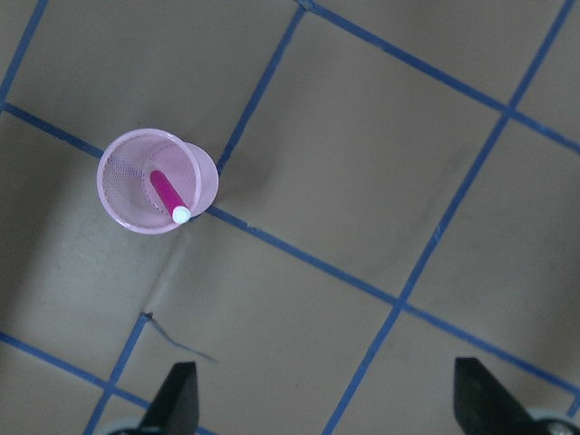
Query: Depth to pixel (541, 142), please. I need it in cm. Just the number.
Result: 44.9
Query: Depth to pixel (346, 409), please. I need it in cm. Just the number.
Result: 48.4
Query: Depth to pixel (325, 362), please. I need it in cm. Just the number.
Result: 47.8
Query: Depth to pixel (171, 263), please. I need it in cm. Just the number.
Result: 46.7
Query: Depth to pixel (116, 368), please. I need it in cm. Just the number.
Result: 48.1
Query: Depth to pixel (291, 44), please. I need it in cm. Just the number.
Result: 44.1
